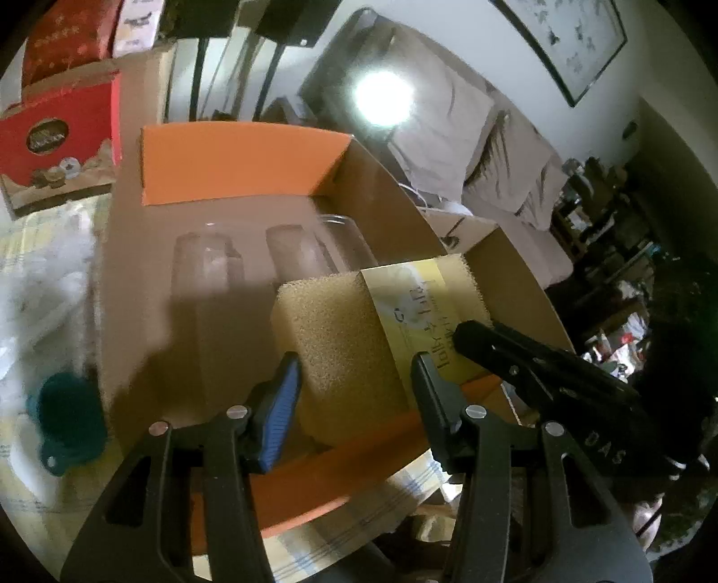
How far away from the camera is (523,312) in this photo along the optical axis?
423 mm

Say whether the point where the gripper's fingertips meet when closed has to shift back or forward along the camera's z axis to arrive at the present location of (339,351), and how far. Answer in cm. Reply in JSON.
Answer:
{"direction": "back", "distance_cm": 2.0}

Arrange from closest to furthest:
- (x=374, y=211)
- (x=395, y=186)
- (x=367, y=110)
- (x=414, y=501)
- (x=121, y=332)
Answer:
(x=121, y=332) → (x=414, y=501) → (x=395, y=186) → (x=374, y=211) → (x=367, y=110)

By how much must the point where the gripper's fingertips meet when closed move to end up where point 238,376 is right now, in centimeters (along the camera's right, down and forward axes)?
(-8.8, 3.0, 5.7)

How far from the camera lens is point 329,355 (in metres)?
0.11

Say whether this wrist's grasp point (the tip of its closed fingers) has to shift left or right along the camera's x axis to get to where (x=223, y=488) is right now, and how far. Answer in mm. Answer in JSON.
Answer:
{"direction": "left", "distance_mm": 29}

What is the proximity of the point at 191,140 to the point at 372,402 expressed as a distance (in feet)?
0.84

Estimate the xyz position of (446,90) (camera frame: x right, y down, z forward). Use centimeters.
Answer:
(30.3, -67.8, 72.7)

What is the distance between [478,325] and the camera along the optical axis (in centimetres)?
12.2

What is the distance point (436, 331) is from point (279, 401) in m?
0.08

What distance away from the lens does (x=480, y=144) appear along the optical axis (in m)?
1.00

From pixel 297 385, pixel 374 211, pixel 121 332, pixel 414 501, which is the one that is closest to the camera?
pixel 297 385

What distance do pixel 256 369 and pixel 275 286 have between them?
0.259 feet

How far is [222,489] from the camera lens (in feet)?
0.14

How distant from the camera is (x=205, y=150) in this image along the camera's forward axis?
0.21 meters

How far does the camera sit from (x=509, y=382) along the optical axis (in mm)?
104

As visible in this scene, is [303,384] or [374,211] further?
[374,211]

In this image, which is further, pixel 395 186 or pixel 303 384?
pixel 395 186

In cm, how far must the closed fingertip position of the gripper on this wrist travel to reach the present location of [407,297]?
4.0

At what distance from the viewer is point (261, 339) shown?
212 millimetres

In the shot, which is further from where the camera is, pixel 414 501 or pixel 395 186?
pixel 395 186

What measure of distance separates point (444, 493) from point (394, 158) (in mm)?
634

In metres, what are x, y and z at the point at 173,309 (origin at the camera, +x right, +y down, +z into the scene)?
(-0.147, 0.015, 0.187)

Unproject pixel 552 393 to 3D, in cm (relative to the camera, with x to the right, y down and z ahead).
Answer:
(7.2, 3.8, 7.8)

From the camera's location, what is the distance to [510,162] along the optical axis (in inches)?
42.87

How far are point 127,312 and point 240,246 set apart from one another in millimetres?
126

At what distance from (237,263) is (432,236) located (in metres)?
0.18
